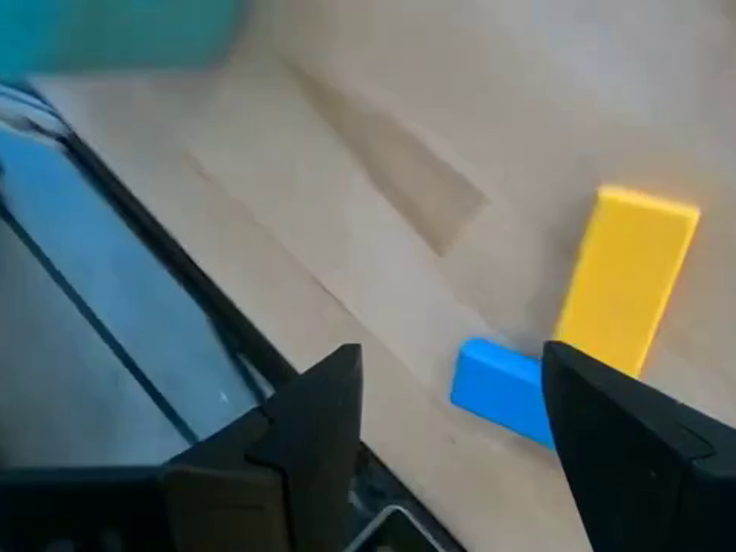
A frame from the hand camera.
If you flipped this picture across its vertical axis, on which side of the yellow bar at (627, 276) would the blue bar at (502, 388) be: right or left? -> right
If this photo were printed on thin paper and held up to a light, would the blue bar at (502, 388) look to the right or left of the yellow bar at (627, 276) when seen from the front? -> left
